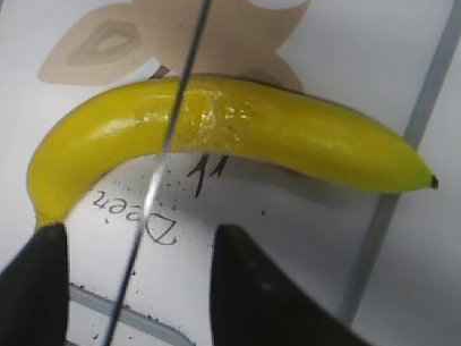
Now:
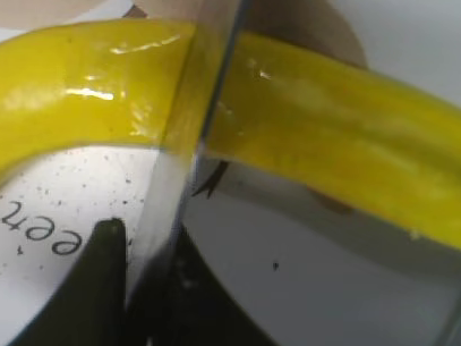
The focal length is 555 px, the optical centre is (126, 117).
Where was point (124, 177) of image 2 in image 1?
[166, 170]
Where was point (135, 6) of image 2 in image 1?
[162, 65]
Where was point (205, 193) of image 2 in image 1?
[216, 174]
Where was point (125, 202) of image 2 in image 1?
[168, 184]
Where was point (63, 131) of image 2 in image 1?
[134, 144]
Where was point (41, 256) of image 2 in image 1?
[120, 223]
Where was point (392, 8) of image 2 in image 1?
[314, 53]
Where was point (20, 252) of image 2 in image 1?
[107, 222]
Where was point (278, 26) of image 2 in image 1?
[249, 70]
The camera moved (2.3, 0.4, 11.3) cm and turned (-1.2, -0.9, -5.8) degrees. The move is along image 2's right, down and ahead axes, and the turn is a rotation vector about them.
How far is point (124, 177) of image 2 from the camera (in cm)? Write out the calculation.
Match in image 1: (166, 170)
Lens distortion: small
With the camera's turn undone = (166, 170) rotated by (1.2, 0.9, 5.8) degrees = (170, 163)
Shift in x = 170 - 124 = 46 px
Pixels from centre = 170 - 126 = 44 px
Depth = (focal length * move right - pixels from centre * move ahead) / shift = (555 * 2.3 - 44 * 11.3) / 46 = (1276.5 - 497.2) / 46 = 779.3 / 46 = 16.9 cm
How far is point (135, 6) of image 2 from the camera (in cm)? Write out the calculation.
Match in image 1: (162, 65)
Lens distortion: small
With the camera's turn undone = (162, 65) rotated by (1.2, 0.9, 5.8) degrees = (177, 58)
Shift in y = 58 - 6 = 52 px
Pixels from centre = 58 - 117 = -59 px
Depth = (focal length * move down - pixels from centre * move ahead) / shift = (555 * 0.4 - (-59) * 11.3) / 52 = (222 - (-666.7)) / 52 = 888.7 / 52 = 17.1 cm
